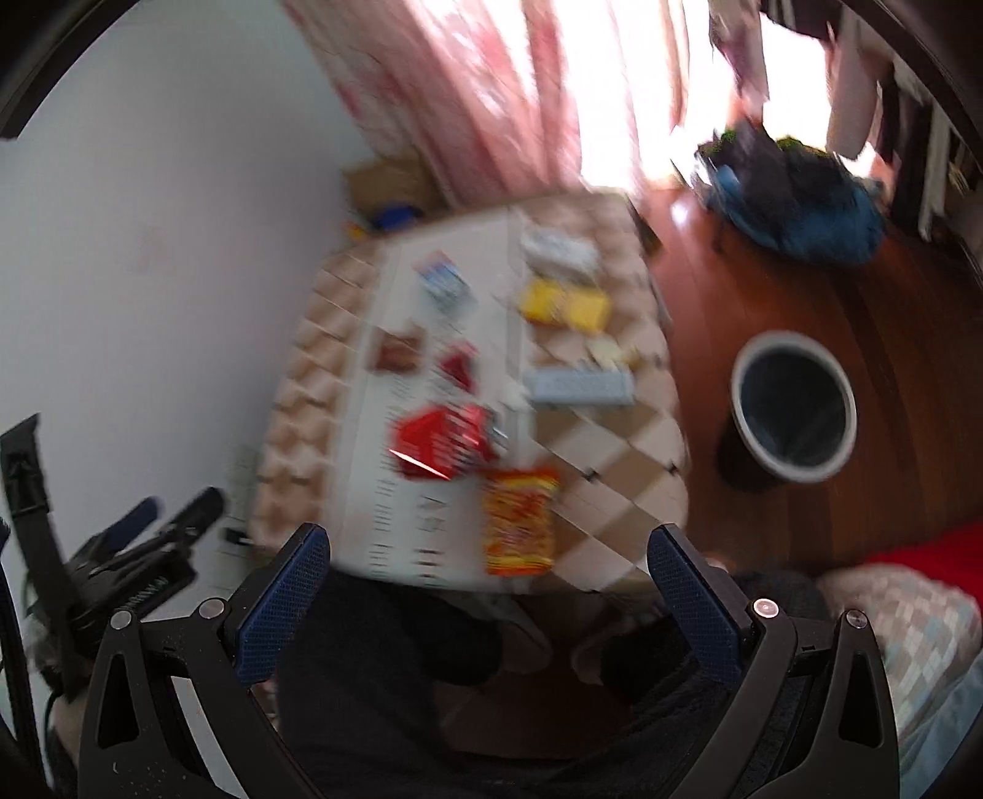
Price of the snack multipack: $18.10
(1) If you stretched a string from the orange snack bag at pixel (520, 523) straight to the table at pixel (621, 455), how long would it be? Answer in centimeters. Just the number.
Solution: 12.0
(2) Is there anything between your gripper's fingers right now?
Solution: No, my gripper is open and isn't holding anything.
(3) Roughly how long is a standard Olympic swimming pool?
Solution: 50 metres
(4) Work out how far the bin at pixel (793, 409) is from the camera's viewpoint. Answer in centimeters. Just the number.
Solution: 57.5
(5) I'm curious how wide the orange snack bag at pixel (520, 523) is. Answer in centimeters. Just the number.
Solution: 6.2
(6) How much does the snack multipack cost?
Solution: $18.10
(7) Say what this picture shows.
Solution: A table with a checked pattern stands by a wall and a curtained window, with colourful packets and other small items scattered on it, seen past two open gripper fingers.
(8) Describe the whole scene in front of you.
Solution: You are looking down at a table with several packets on it, including red and yellow ones, next to a plain pale wall. A pink and white curtain hangs in front of a bright window, and clothes hang nearby. To the right, a dark bin with a pale rim stands on a reddish-brown wooden floor, and someone's legs in dark trousers are visible at the bottom.
